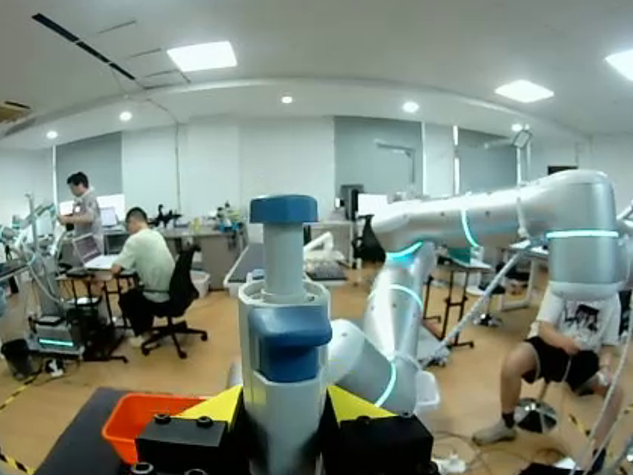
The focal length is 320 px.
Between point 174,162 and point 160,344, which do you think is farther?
point 174,162

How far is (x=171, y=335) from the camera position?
2.360m

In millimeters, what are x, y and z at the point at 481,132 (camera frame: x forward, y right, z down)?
(5705, 3382, -2184)

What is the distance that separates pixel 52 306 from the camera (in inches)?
82.43

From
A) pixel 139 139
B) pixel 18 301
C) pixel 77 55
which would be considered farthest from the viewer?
pixel 139 139

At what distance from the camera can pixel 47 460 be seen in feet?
1.190

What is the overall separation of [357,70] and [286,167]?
228.0 centimetres

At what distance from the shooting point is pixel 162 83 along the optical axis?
3.201 meters

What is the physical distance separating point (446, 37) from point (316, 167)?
334.3 centimetres

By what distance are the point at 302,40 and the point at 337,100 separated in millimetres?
1833

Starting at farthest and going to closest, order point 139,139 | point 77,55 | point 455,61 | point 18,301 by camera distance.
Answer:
1. point 139,139
2. point 18,301
3. point 455,61
4. point 77,55

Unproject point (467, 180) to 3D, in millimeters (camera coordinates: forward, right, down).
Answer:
(5764, 2975, -1152)

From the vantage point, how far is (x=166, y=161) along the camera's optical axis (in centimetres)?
500.3

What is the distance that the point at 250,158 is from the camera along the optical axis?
5141 mm

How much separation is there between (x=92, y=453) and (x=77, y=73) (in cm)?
333.1

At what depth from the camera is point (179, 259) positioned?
224.7cm

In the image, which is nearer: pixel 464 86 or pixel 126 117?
pixel 464 86

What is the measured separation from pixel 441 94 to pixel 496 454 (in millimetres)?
4016

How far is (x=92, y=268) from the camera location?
2.020 m

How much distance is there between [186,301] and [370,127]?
441.5cm

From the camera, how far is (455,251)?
253.1 centimetres

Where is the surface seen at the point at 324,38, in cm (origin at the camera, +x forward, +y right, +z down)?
(253.2, 11.6, -182.0)

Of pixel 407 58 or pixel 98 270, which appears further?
pixel 407 58
